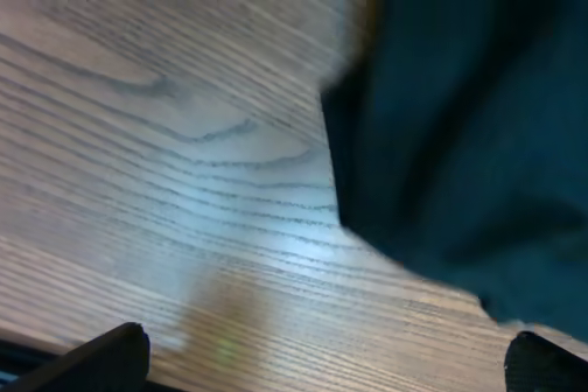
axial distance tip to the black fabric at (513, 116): 0.101 m
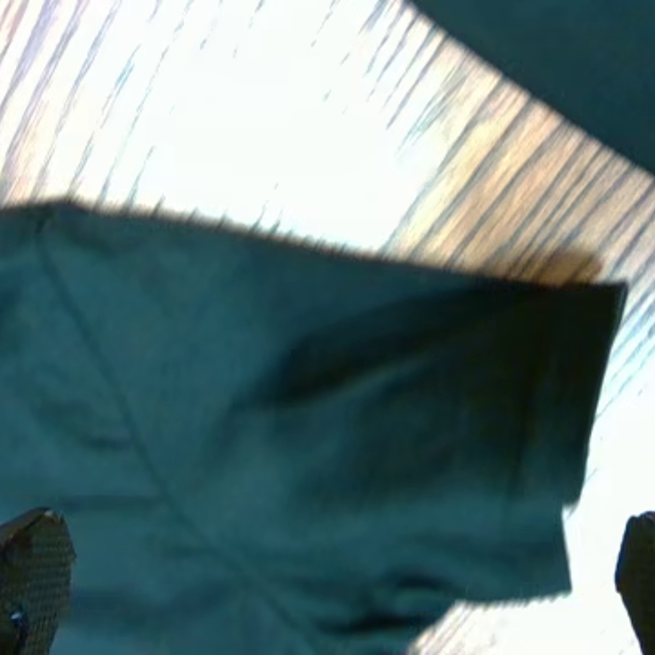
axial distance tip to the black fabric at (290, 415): 0.101 m
